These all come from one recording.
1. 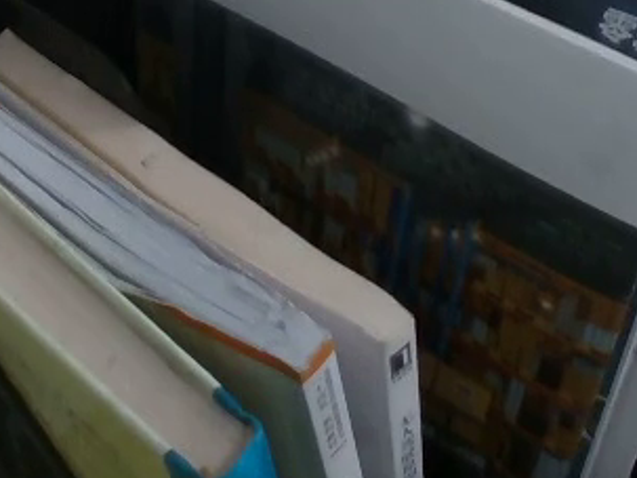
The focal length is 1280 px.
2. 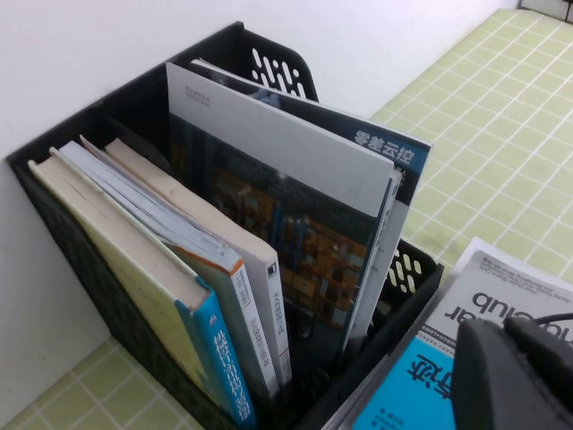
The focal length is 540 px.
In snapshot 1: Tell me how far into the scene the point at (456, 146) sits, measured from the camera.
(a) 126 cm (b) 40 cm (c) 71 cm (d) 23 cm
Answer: b
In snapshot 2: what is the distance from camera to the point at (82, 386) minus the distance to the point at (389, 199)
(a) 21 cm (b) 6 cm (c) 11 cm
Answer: a
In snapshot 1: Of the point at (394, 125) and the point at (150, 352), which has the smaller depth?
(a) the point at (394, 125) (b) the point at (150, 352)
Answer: b
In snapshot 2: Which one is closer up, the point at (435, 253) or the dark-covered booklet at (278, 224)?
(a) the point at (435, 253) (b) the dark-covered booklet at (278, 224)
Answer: b
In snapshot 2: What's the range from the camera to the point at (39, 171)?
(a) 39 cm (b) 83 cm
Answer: a
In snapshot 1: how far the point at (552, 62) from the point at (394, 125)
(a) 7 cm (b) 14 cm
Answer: a
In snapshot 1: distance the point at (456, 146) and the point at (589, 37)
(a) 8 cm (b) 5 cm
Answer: b
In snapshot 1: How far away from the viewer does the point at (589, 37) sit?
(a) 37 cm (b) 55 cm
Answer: a
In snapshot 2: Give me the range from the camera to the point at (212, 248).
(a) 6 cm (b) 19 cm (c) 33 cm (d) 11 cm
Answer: c
